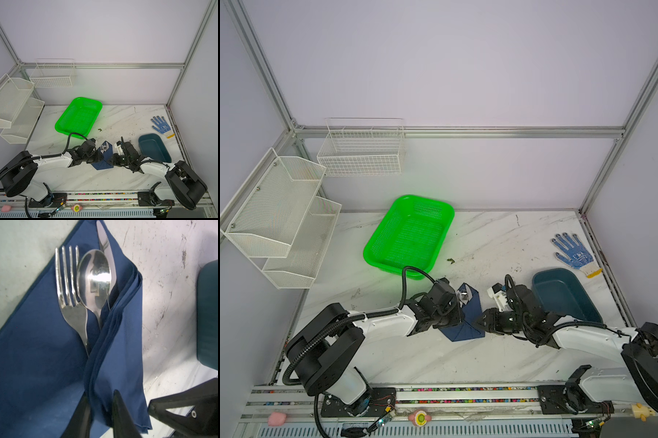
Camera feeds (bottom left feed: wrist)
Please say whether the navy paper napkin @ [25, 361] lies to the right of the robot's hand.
no
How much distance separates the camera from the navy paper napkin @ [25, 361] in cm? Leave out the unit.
8.9
